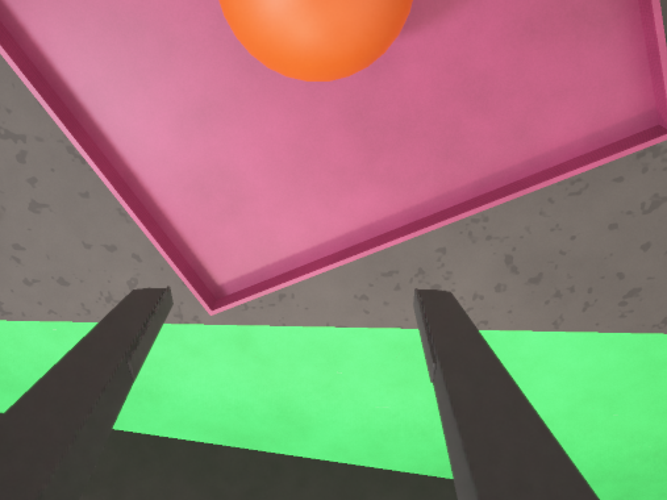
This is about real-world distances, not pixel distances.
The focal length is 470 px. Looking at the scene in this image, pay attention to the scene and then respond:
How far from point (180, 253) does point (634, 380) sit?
0.936 ft

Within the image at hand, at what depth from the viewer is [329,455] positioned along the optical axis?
1.165ft

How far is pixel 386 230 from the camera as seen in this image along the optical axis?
0.246 metres

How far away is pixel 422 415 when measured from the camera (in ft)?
1.066

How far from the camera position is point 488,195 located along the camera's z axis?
22.8cm

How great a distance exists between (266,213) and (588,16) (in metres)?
0.166

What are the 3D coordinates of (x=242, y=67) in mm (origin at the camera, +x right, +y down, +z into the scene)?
(-40, -80, 207)

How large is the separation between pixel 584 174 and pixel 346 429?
0.744 feet

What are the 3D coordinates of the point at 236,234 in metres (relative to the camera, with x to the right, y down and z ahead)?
(-0.052, -0.008, 0.253)

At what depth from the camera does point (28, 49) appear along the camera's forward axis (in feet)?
0.682

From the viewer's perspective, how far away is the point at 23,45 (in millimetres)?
207

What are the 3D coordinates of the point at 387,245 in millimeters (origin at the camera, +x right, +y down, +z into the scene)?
(27, -2, 238)

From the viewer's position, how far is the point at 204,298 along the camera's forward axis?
10.50 inches

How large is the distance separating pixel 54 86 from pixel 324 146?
12.6 cm

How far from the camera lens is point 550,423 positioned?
321mm

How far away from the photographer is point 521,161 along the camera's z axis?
0.221m
